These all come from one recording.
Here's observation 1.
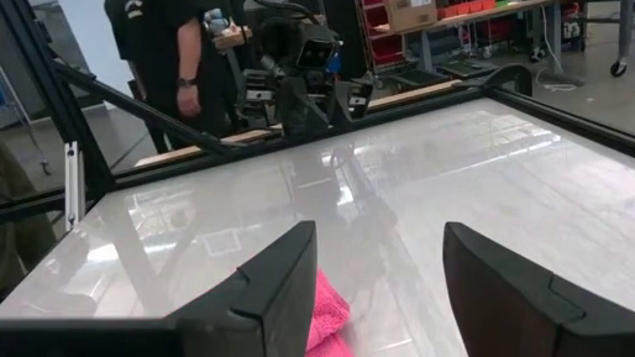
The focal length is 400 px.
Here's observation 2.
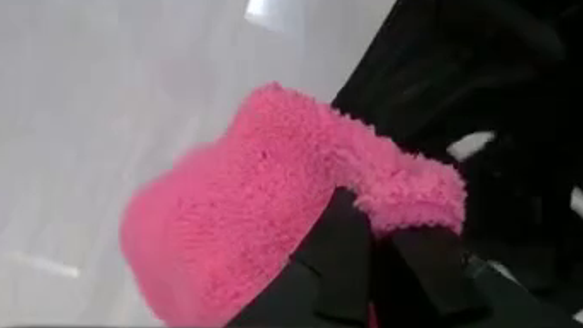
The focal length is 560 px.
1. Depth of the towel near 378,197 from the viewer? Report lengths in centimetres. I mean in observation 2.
9.7 cm
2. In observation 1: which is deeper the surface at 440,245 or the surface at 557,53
The surface at 557,53
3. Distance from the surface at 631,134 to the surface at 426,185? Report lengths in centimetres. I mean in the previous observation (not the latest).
24.2 cm
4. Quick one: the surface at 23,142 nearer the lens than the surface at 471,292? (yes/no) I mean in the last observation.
No
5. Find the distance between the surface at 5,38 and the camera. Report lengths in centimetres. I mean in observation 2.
42.4 cm
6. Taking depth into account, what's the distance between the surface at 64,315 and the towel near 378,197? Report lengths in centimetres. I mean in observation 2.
34.5 cm
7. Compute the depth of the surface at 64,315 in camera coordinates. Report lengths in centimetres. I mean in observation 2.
38.3 cm
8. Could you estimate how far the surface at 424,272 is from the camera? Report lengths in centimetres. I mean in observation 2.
7.2 cm
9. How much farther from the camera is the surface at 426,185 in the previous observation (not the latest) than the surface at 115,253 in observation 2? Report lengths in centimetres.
7.6 cm
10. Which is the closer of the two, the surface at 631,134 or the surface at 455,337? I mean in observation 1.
The surface at 455,337
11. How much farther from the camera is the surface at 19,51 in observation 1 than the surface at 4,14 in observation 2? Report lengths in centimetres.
18.1 cm
